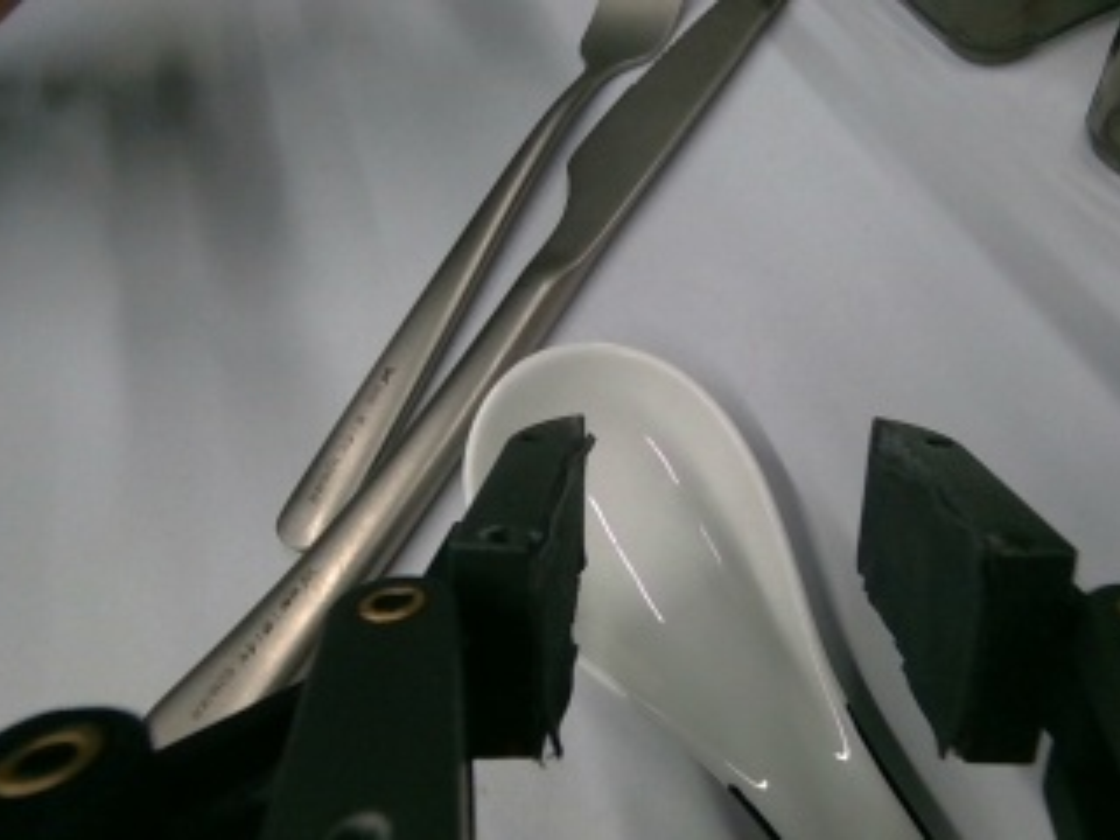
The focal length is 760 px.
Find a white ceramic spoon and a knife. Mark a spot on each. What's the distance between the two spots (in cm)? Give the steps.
White ceramic spoon: pixel (694, 628), depth ≈ 11.3 cm
Knife: pixel (250, 666), depth ≈ 13.0 cm
Offset across the image ≈ 7.6 cm
Depth offset = 13.0 - 11.3 = 1.7 cm
Straight-line distance = √(offset across the image² + depth offset²) = √(7.6² + 1.7²) = 7.8 cm
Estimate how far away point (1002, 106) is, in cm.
15.6
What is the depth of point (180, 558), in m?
0.146
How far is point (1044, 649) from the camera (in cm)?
6.8
